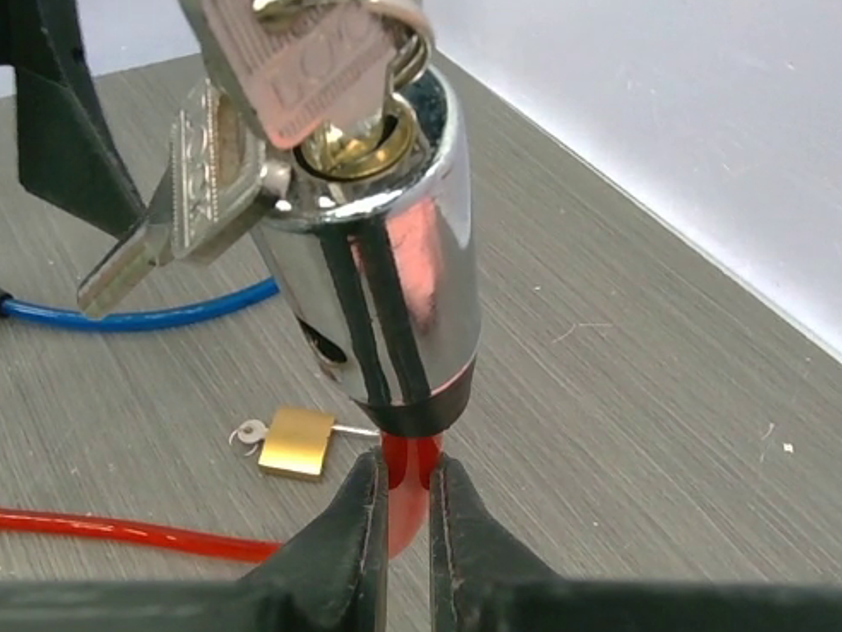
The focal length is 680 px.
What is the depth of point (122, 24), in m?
0.746
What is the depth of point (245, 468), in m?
0.432
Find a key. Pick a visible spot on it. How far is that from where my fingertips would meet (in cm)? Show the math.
Where the fingertips would meet: pixel (410, 470), depth ≈ 14.9 cm
Key: pixel (305, 72), depth ≈ 6.6 cm
Ahead = object depth − fingertip depth = 6.6 − 14.9 = -8.3 cm
Right of the fingertips ≈ -0.9 cm
Down from the fingertips ≈ -4.9 cm
Total distance = √(ahead² + right² + down²) = √((-8.3)² + (-0.9)² + (-4.9)²) = 9.7 cm
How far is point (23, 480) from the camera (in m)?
0.416
